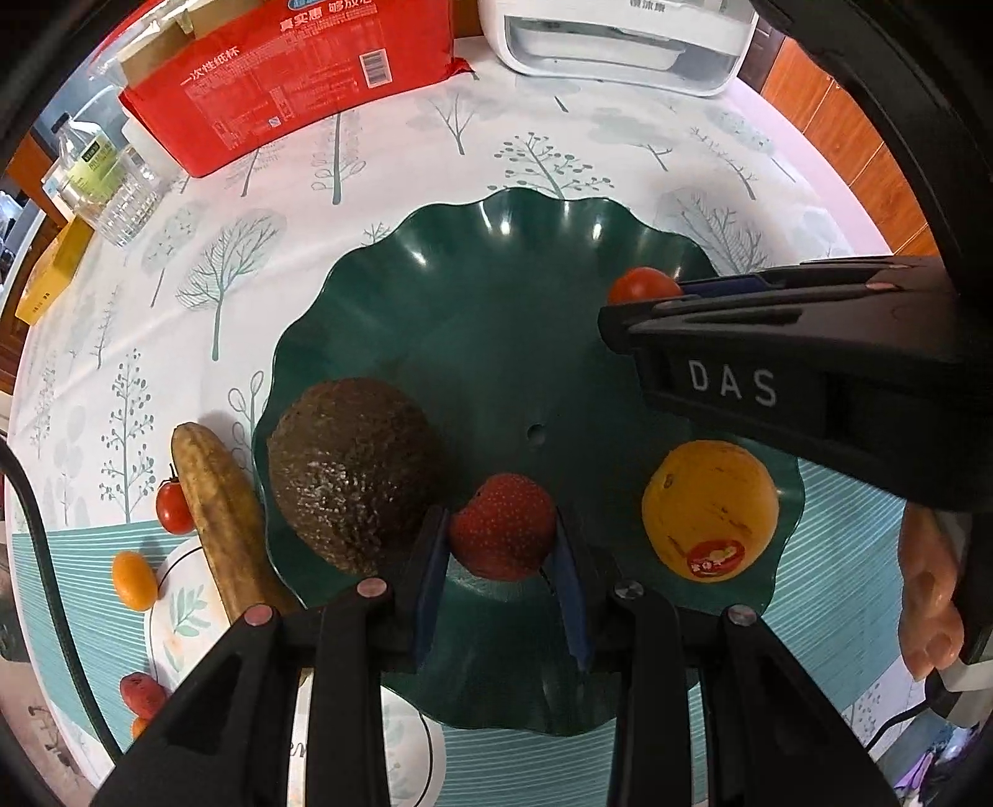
To slide the cherry tomato at pixel (639, 284) toward the dark avocado, which way do I push it, left or right, from the camera's view? left
Looking through the back of a transparency of this image, is the dark avocado on the left or right of the cherry tomato at pixel (639, 284)? right
